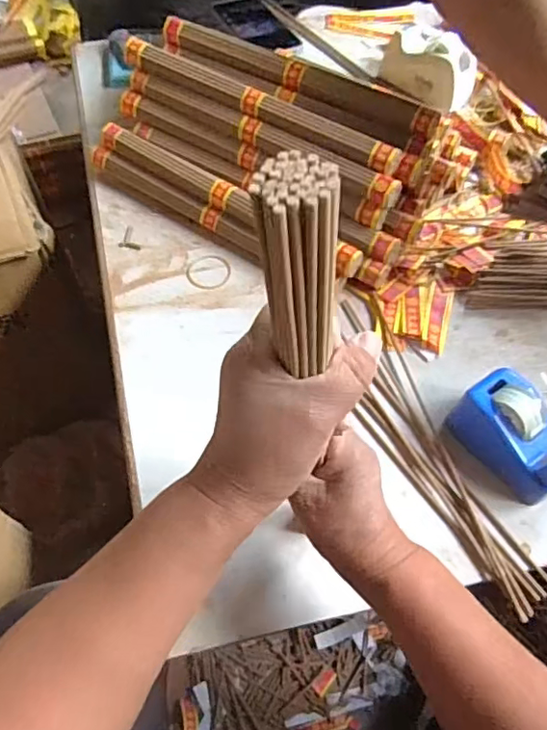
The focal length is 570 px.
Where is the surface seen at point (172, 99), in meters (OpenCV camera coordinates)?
(-0.109, -0.279, 0.633)

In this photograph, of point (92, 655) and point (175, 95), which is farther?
point (175, 95)

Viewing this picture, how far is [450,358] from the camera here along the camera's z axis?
53.6 cm

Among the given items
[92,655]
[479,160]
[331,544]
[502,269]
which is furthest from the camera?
[479,160]

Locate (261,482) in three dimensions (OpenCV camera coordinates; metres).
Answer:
(-0.006, 0.055, 0.259)

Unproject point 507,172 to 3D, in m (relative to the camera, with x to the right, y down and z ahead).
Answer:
(0.261, -0.211, 0.671)

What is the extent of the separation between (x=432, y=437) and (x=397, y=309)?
0.453 ft

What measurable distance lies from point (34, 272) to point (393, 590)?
565mm

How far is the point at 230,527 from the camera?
0.268 metres

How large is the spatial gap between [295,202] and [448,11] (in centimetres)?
47.5

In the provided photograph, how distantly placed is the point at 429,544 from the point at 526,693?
0.169 m

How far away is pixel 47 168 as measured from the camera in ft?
3.881

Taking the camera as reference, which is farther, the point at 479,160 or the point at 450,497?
the point at 479,160

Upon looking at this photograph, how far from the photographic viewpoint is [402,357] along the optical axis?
0.532 metres

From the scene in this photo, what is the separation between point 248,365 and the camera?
0.849 feet

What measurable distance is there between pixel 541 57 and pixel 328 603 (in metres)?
0.463

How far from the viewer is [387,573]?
0.320 metres

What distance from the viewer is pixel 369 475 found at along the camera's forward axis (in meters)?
0.330

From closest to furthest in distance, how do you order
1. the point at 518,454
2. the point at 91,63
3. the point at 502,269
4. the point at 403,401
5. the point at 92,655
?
1. the point at 92,655
2. the point at 518,454
3. the point at 403,401
4. the point at 502,269
5. the point at 91,63

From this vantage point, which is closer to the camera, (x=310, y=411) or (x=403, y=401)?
(x=310, y=411)

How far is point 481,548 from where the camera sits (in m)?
0.431

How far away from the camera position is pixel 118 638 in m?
0.250

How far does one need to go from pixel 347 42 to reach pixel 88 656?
2.775ft
